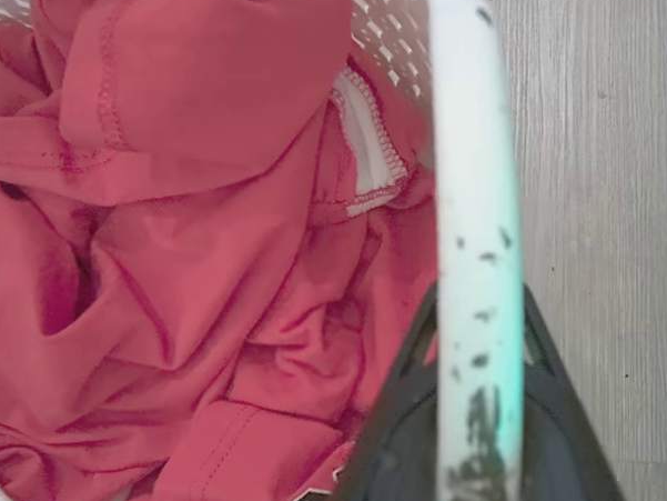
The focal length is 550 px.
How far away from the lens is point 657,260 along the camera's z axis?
34.5cm

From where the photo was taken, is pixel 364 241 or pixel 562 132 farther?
pixel 562 132

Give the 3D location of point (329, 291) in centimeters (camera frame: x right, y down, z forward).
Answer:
(-0.1, 1.4, 19.4)

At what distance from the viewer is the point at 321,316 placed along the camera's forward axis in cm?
19.4

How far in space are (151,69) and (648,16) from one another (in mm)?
382

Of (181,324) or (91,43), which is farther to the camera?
(181,324)

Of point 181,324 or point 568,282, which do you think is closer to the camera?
point 181,324

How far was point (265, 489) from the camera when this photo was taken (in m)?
0.181

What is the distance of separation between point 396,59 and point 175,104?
68mm

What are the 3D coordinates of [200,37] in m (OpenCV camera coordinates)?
(-0.031, -0.051, 0.137)

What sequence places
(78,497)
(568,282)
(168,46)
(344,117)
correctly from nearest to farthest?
(168,46) < (344,117) < (78,497) < (568,282)

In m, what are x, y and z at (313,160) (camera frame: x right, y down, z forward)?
(-0.006, -0.028, 0.175)

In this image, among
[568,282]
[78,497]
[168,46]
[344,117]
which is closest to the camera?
[168,46]

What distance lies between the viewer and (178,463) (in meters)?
0.192

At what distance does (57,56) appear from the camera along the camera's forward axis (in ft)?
0.602

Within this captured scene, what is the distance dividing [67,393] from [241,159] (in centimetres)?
9.3

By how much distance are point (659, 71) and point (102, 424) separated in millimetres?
396

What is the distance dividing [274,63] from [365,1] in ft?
0.111

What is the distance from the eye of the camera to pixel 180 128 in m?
0.151

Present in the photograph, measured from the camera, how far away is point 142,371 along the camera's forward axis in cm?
20.2

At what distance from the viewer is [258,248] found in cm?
17.9

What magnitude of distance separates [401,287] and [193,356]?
0.234ft

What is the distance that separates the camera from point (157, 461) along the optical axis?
0.681 feet
